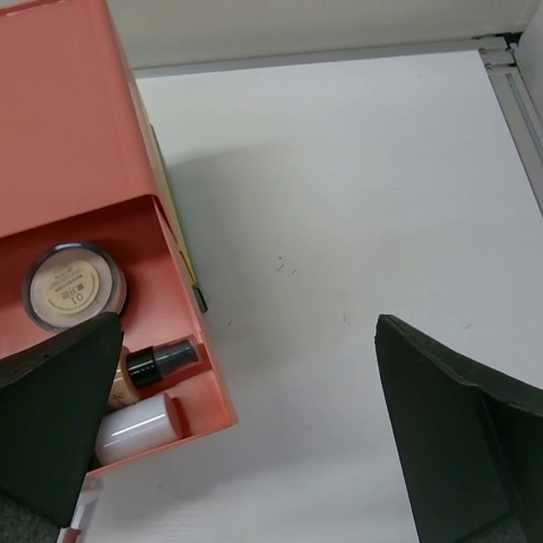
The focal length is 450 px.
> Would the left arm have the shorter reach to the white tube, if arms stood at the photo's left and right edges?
yes
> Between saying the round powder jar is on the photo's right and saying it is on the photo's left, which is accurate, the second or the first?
the second
